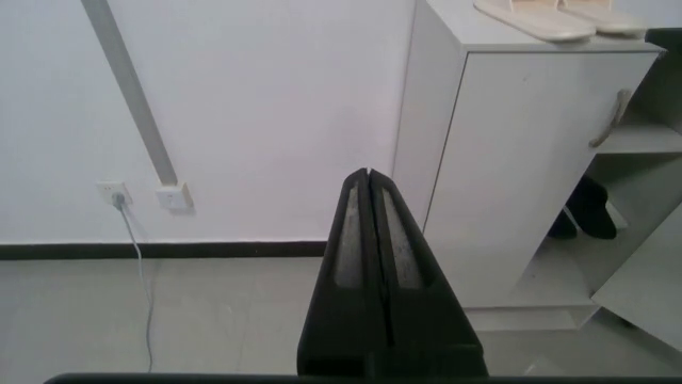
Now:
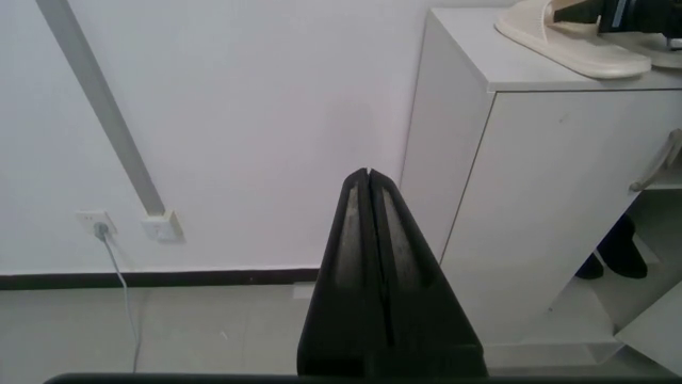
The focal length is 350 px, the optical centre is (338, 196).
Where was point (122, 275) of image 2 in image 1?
[137, 246]
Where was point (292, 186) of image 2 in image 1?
[295, 158]
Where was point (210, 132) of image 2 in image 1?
[222, 106]
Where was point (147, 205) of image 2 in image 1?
[161, 175]
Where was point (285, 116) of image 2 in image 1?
[290, 91]
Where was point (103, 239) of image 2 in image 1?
[120, 209]
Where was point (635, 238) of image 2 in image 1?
[608, 204]
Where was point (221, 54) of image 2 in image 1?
[234, 33]
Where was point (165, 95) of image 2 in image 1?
[183, 70]
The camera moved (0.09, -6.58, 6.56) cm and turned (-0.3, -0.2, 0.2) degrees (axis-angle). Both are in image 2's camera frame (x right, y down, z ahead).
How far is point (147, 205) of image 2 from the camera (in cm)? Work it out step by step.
Match in image 1: (161, 175)
Lens distortion: small
Without the rotation = (161, 175) rotated by (0.3, 0.2, -0.2) degrees = (162, 174)
Parallax in y = 174 - 205 = -31 px
Pixels from centre = 174 - 196 = -22 px
Depth = (focal length · move down - pixels from centre · move ahead) / parallax = (350 · (-6.58) - (-22) · 6.56) / (-31) = (-2303 - (-144.32)) / (-31) = -2158.68 / (-31) = 69.6 cm
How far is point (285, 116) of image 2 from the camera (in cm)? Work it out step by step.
Match in image 1: (290, 91)
Lens distortion: small
Without the rotation = (290, 91) rotated by (0.3, 0.2, -0.2) degrees = (291, 89)
Parallax in y = 89 - 116 = -27 px
Pixels from centre = 89 - 196 = -107 px
Depth = (focal length · move down - pixels from centre · move ahead) / parallax = (350 · (-6.58) - (-107) · 6.56) / (-27) = (-2303 - (-701.92)) / (-27) = -1601.08 / (-27) = 59.3 cm
